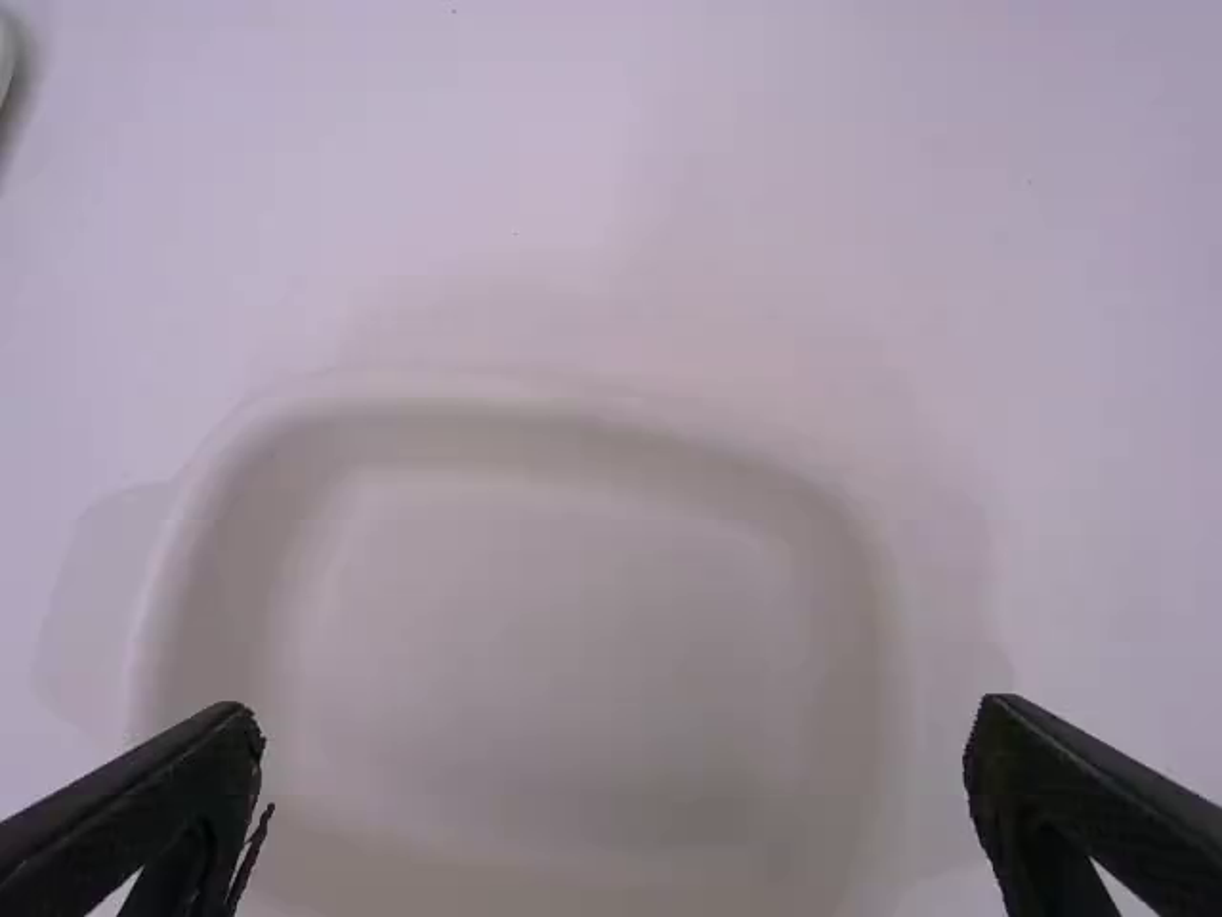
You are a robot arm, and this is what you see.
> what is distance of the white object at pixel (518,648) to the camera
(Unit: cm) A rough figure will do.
22 cm
